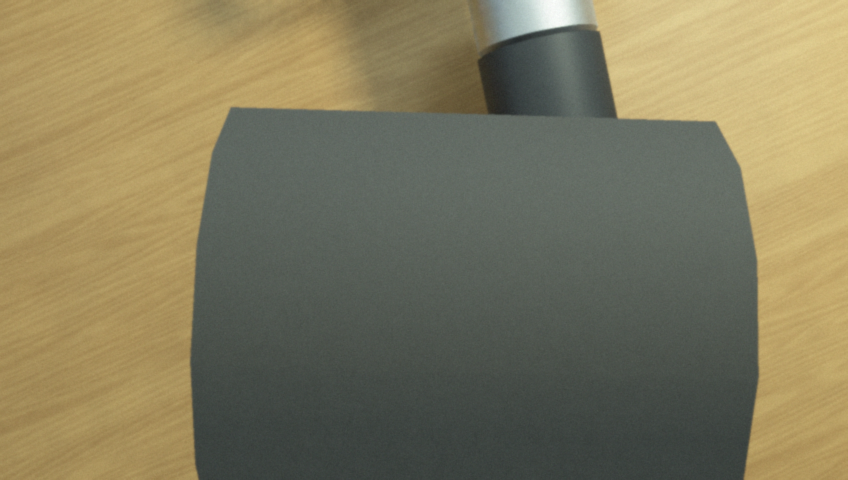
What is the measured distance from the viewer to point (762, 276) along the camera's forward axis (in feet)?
1.726

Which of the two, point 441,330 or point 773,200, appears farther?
point 773,200

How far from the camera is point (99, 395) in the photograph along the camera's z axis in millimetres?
516

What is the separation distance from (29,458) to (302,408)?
41.4cm

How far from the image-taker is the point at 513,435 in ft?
0.486

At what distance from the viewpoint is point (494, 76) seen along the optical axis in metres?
0.451

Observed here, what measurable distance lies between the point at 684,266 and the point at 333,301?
5.0cm

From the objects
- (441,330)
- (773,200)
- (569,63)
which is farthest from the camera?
(773,200)

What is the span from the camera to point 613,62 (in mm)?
540

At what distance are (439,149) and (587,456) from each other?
5.1 cm

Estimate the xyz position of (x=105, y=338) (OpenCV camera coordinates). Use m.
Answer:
(-0.161, 0.050, 0.519)

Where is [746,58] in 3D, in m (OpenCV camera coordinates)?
(0.169, -0.095, 0.541)

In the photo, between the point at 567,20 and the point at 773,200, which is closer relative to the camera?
the point at 567,20

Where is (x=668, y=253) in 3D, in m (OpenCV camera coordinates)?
(0.035, 0.002, 0.147)

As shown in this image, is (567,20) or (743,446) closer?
(743,446)

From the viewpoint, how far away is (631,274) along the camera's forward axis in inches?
5.77

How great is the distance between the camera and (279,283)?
0.146 meters

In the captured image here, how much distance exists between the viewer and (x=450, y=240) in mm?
148

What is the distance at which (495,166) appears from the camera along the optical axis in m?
0.155

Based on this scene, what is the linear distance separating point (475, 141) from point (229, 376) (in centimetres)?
5.2

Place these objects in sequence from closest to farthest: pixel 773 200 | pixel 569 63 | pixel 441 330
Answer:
pixel 441 330 → pixel 569 63 → pixel 773 200

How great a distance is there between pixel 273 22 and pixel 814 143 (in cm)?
28.9

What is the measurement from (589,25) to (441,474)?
1.089 feet
